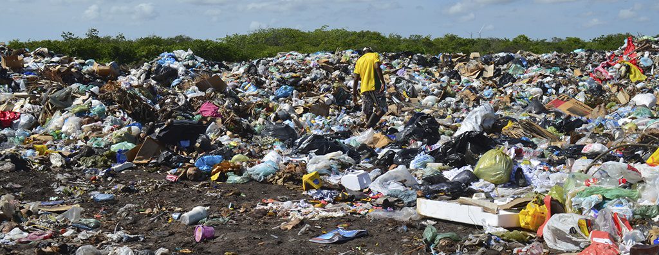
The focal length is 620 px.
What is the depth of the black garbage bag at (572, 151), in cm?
696.5
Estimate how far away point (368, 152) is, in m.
7.67
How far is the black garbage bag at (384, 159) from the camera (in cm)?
723.8
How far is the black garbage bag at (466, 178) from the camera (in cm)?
598.0
